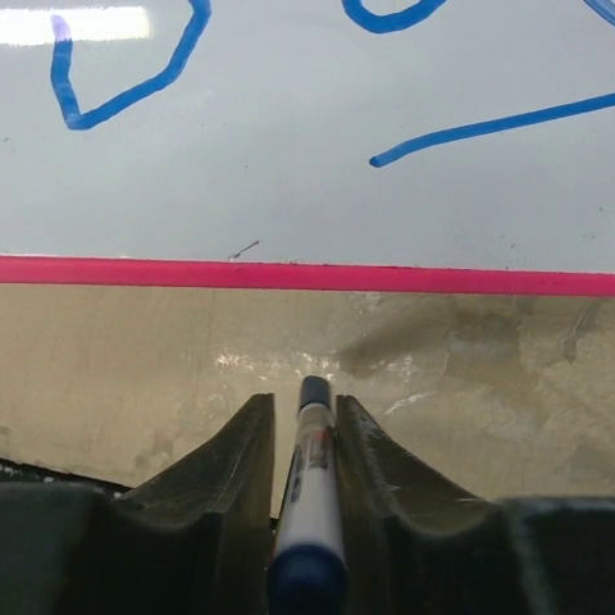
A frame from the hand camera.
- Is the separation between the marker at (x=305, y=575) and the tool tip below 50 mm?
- no
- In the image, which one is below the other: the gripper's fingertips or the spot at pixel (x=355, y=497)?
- the spot at pixel (x=355, y=497)
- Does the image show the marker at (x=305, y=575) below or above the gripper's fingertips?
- below
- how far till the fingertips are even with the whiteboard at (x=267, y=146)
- about 2.4 cm
